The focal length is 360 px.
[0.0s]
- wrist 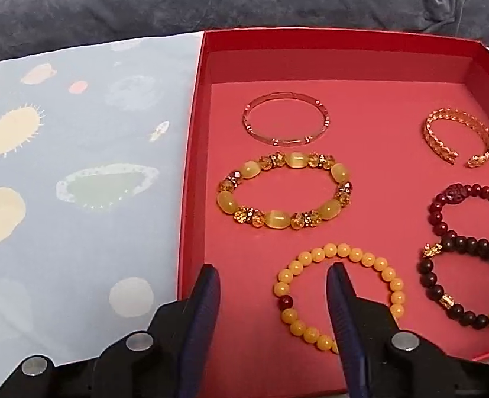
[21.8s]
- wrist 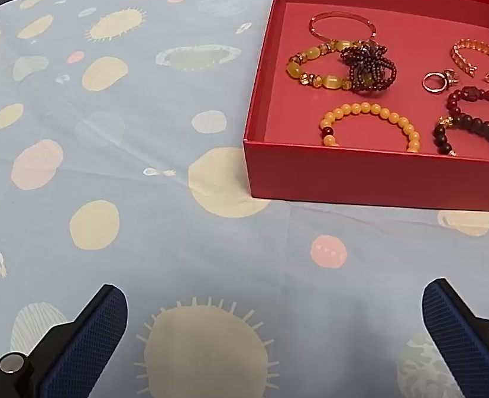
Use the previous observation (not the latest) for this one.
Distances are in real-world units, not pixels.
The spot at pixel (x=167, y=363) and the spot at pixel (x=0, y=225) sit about 20.3 cm from each other.
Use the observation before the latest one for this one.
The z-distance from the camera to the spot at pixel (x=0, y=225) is 21.0 cm.
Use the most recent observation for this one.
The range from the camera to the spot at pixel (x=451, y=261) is 17.6 cm.
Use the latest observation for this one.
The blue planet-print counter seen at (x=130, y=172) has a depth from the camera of 22.8 cm.
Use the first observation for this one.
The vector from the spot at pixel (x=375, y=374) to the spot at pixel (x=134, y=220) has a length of 17.2 cm.
